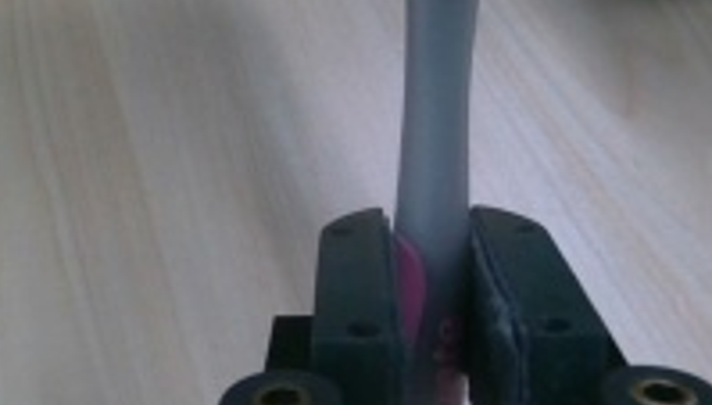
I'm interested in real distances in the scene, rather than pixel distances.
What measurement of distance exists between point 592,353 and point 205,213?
0.153 m

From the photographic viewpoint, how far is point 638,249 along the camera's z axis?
0.628 ft

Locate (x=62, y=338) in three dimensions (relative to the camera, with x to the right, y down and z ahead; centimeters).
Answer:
(-7.5, 3.5, 19.9)

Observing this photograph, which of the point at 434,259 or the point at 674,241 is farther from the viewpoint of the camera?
the point at 674,241

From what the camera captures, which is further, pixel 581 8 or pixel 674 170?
pixel 581 8

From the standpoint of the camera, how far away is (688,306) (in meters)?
0.183

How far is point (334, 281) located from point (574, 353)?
0.086 feet

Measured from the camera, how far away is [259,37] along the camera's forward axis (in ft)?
0.785

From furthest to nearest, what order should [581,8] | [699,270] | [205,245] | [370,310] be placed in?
[581,8] > [205,245] > [699,270] > [370,310]

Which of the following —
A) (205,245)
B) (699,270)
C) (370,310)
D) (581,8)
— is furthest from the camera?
(581,8)

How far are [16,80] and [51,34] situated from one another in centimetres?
2.0

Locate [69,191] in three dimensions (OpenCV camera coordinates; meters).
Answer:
(-0.081, -0.003, 0.221)

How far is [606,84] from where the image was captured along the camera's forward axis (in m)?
0.215

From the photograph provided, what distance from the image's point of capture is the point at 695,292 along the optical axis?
0.184 meters

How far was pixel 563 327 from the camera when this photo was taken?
0.076 m

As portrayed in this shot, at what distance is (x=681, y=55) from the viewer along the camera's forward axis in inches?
8.54

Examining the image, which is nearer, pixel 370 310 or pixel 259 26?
pixel 370 310

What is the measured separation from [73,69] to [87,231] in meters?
0.058

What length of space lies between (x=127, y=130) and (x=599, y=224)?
0.442 ft

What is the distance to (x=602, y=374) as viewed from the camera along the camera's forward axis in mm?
73

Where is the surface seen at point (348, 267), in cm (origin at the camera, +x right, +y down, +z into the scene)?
(-0.1, 0.7, 8.7)

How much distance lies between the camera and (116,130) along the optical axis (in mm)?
229

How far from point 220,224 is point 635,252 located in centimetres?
10.7
